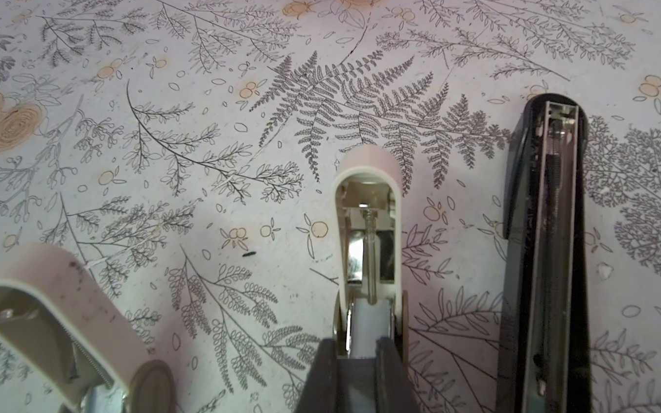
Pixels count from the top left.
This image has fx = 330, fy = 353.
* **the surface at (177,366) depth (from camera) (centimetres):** 15
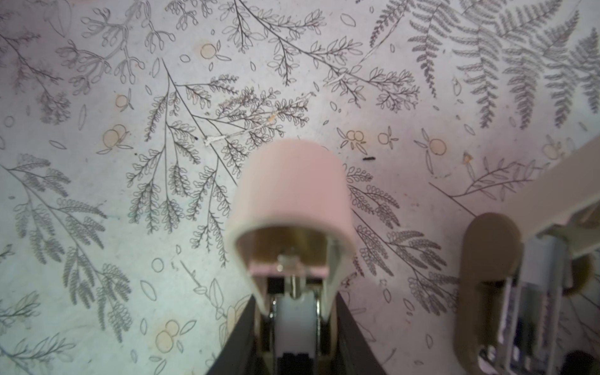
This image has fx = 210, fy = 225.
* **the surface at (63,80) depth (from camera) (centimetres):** 12
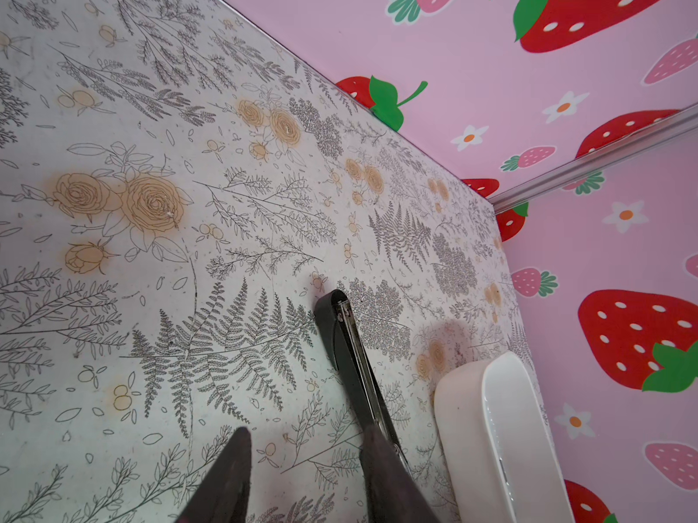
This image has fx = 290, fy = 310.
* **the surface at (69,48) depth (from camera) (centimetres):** 18
